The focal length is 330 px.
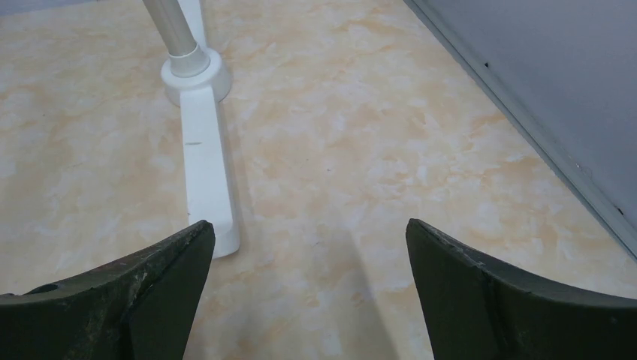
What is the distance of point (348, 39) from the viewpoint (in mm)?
354

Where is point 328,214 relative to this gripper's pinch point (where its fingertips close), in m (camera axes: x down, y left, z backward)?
(0.003, -0.011, -0.087)

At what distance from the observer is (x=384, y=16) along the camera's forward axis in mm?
378

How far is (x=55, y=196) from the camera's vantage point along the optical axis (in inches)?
9.78

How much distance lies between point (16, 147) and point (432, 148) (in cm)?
35.4

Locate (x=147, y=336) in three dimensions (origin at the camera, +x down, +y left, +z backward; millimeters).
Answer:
(43, 48, -90)

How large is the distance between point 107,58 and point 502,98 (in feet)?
1.323

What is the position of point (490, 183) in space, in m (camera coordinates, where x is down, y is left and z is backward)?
(0.001, -0.133, -0.249)

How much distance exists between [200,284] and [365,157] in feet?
0.559

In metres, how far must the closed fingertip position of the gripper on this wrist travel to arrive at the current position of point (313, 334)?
0.082

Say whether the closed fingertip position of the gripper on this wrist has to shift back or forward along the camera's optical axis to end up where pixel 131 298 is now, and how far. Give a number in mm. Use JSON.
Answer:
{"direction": "back", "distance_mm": 67}

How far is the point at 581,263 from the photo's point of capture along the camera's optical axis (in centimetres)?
21.2

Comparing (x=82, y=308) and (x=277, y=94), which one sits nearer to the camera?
(x=82, y=308)

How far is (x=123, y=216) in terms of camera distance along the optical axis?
0.238 m

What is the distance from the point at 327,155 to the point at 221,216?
9.9cm

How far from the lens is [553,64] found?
306 millimetres

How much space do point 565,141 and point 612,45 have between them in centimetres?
8.7

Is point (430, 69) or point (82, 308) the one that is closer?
point (82, 308)

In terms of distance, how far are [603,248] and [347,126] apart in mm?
204

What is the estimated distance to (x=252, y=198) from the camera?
0.245 m

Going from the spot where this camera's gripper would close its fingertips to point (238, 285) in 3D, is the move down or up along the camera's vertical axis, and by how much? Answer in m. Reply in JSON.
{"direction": "down", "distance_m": 0.046}

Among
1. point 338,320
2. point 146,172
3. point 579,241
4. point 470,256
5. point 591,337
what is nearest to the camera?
point 591,337

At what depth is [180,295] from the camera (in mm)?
112

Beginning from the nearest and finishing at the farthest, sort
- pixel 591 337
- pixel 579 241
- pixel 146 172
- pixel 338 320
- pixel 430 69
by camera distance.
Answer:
pixel 591 337 → pixel 338 320 → pixel 579 241 → pixel 146 172 → pixel 430 69

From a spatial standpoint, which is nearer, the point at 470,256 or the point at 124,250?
the point at 470,256

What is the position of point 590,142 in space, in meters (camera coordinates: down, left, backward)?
(-0.036, -0.243, -0.287)

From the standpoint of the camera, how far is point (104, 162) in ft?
0.872
